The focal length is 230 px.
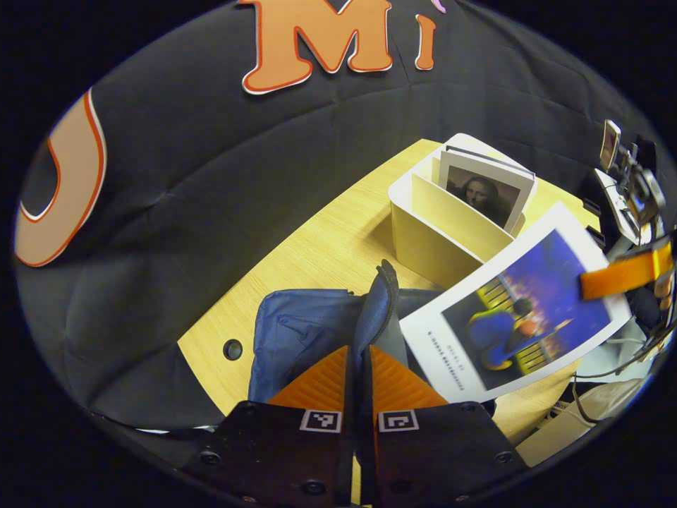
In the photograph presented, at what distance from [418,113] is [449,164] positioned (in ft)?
1.509

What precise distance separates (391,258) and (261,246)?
0.293 meters

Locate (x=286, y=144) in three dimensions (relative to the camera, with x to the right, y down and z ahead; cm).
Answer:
(-9.2, -21.5, 34.2)

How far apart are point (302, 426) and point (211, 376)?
0.488 m

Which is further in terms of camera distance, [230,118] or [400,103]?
[400,103]

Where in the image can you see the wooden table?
(324, 239)

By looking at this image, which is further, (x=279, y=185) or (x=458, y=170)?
(x=279, y=185)

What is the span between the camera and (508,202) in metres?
0.289

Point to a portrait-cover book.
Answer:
(486,192)

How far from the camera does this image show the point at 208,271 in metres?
0.395

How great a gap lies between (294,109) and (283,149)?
8.7cm

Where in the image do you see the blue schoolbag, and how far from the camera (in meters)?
(295, 332), 0.328 meters

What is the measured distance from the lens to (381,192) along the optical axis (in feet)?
1.963

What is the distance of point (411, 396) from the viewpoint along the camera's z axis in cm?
7.7

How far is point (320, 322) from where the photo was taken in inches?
13.11

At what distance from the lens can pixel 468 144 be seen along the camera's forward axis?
0.427m

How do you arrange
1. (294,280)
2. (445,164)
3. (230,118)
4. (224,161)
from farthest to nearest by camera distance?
(294,280)
(445,164)
(224,161)
(230,118)

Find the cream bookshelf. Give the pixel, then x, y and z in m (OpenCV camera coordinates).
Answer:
(429,233), at (0.139, -0.037, 0.326)

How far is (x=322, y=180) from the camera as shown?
19.61 inches

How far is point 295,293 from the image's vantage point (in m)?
0.358

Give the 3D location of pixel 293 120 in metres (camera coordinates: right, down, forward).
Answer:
(-0.079, -0.254, 0.311)
